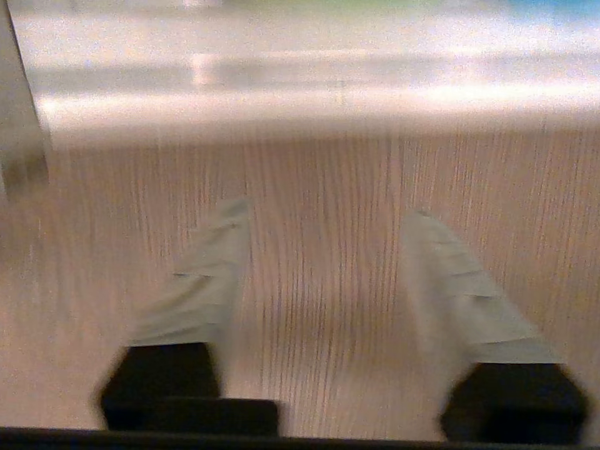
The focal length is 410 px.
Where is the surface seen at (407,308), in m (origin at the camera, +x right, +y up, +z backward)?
(0.106, -0.083, -0.403)

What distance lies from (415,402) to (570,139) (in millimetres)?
304

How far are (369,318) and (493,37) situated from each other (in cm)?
25.7

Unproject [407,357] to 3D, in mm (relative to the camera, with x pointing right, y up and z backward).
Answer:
(111, -137, -421)

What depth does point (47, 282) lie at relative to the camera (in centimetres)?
34.0

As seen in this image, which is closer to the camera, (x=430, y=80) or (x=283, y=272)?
(x=430, y=80)

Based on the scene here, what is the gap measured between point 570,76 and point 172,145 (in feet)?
0.96

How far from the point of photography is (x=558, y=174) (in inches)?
15.16

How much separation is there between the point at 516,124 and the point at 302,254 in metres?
0.22

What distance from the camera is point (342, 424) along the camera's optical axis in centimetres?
43.6

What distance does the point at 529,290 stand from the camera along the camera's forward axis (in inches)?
16.56

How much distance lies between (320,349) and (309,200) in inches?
5.99

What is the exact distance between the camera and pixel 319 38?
0.25m

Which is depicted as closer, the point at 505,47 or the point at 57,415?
the point at 505,47

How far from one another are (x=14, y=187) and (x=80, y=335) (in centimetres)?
14.1

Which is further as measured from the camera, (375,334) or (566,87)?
(375,334)

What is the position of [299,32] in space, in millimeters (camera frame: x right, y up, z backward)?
(-1, 116, -247)

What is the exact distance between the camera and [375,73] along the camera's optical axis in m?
0.26

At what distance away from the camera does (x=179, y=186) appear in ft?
1.09

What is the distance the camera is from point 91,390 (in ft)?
1.24

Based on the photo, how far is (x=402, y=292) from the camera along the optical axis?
1.298ft
